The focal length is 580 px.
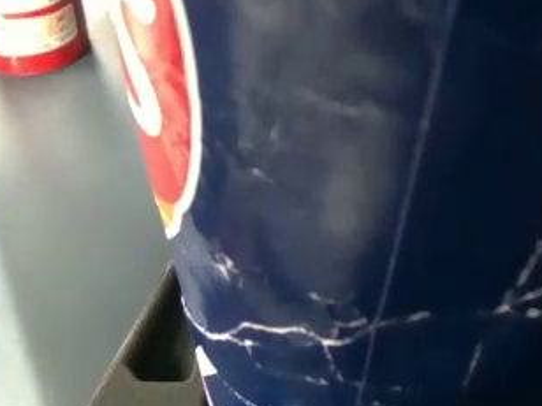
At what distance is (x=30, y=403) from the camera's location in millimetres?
254

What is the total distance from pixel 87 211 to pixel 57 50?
0.122 metres

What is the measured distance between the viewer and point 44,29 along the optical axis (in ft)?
1.222

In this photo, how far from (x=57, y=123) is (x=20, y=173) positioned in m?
0.048

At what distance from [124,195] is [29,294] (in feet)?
0.258

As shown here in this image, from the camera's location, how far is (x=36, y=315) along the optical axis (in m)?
0.287

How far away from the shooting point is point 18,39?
0.374 metres

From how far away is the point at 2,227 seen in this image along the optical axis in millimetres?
330

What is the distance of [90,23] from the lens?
42.7cm

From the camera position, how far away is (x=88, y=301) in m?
0.293

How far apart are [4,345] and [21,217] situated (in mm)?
85

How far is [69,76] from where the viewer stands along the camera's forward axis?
0.425m

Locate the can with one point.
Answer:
[458, 211]

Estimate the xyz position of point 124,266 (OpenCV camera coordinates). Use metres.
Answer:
(-0.077, 0.034, 0.309)

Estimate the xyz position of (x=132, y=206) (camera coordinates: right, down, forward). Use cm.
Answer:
(-7.9, 0.2, 33.9)
